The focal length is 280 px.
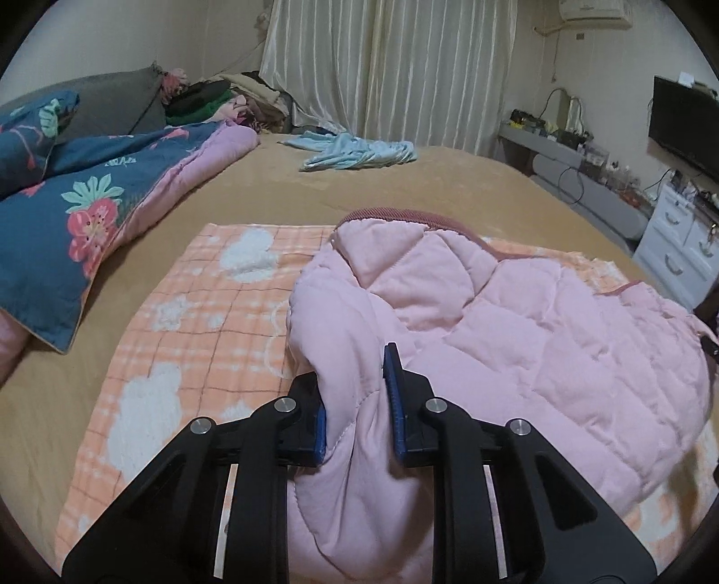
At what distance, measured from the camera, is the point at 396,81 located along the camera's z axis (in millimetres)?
1900

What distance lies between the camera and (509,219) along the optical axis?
0.626 metres

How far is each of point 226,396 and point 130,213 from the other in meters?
0.405

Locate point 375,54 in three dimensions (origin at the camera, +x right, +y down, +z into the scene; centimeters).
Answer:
(14.0, -193.3, 170.7)

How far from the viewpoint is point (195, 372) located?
24.4cm

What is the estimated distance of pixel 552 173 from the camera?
155.3cm

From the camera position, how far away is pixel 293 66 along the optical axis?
174.3 centimetres

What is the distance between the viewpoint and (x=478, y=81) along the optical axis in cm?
184.4

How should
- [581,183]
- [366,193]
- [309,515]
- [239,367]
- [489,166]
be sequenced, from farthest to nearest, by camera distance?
[581,183] → [489,166] → [366,193] → [239,367] → [309,515]

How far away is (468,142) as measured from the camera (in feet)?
7.397

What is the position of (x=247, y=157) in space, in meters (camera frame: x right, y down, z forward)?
(-0.431, -0.498, 0.928)

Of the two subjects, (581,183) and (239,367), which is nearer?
(239,367)

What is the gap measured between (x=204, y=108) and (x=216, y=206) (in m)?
1.246

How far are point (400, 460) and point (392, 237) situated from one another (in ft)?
0.480

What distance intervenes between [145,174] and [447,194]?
29.63 inches

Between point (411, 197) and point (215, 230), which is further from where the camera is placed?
point (411, 197)

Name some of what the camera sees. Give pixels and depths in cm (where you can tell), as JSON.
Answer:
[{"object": "orange checked blanket", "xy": [202, 306], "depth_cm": 31.5}, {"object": "blue floral quilt", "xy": [90, 202]}, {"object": "crumpled light-blue garment", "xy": [360, 151], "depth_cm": 86.5}, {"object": "pink jacket", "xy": [517, 324]}, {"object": "wide bed", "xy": [432, 189], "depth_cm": 72.3}]

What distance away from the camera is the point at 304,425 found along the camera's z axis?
2.83 inches
